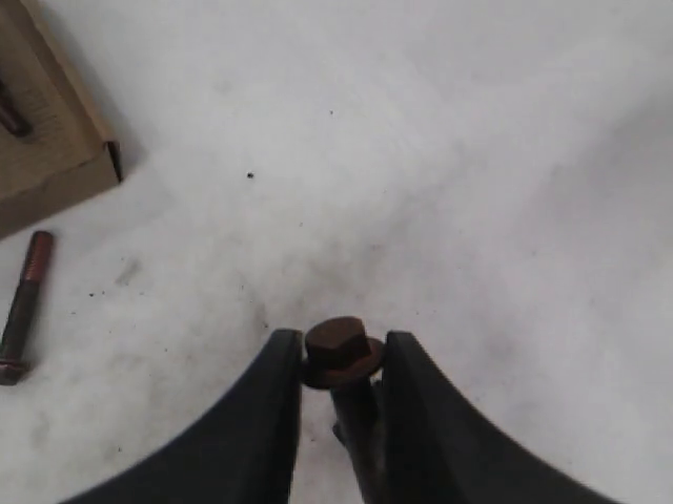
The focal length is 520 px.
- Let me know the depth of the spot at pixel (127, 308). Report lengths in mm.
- Roughly 246 mm from the viewpoint.
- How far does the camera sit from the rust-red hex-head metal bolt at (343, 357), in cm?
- Approximately 10.6 cm.
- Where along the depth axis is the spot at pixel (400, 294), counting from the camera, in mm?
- Approximately 273 mm.
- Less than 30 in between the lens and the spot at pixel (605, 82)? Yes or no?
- yes
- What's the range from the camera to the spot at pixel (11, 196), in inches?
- About 8.6 in.
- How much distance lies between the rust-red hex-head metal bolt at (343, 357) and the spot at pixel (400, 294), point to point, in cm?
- Roughly 17.0 cm in a straight line.
